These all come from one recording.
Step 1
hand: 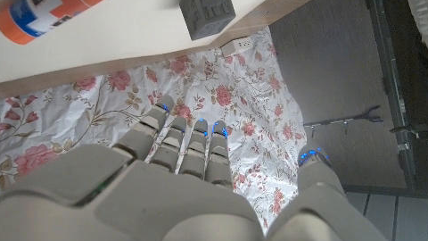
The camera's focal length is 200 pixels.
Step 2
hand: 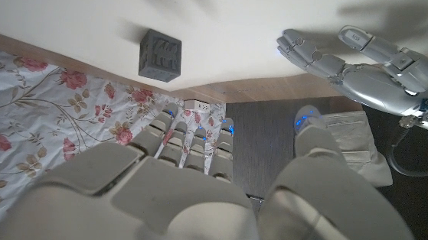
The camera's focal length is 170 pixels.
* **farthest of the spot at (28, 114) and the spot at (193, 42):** The spot at (28, 114).
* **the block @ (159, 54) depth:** 25.3cm.
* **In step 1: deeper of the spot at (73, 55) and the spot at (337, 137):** The spot at (337, 137).
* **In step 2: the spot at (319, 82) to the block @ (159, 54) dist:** 43.2cm.
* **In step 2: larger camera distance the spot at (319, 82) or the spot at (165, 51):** The spot at (319, 82).
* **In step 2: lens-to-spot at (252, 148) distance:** 200.9cm.
